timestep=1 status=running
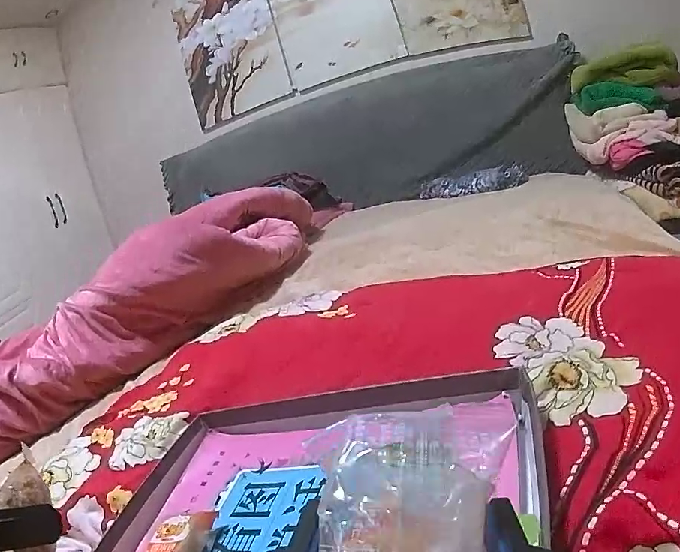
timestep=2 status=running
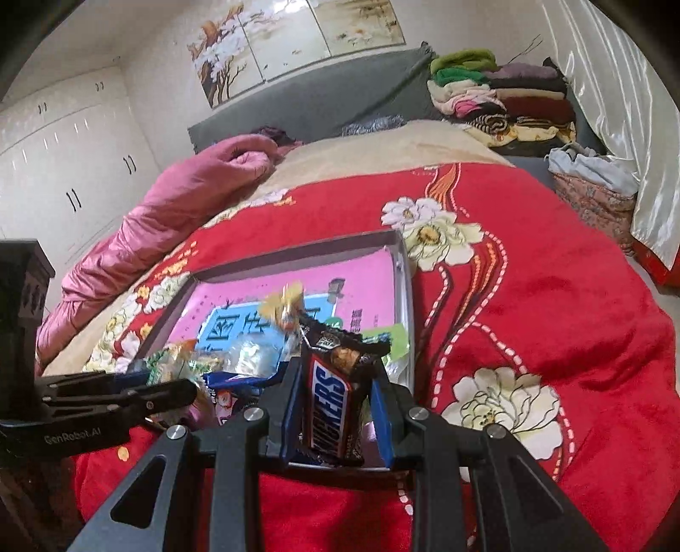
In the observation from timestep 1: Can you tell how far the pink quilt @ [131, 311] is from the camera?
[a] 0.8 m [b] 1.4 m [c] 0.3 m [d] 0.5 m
[a] 0.8 m
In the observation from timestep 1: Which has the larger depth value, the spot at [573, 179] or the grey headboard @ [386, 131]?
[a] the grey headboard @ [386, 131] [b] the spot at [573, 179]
[a] the grey headboard @ [386, 131]
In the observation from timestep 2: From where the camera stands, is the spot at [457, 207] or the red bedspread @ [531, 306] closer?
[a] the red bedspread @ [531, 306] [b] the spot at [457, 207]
[a] the red bedspread @ [531, 306]
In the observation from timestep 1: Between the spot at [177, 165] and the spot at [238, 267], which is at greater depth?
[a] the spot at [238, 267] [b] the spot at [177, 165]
[b] the spot at [177, 165]
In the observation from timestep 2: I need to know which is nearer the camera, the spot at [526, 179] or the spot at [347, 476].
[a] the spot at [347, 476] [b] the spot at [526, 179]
[a] the spot at [347, 476]
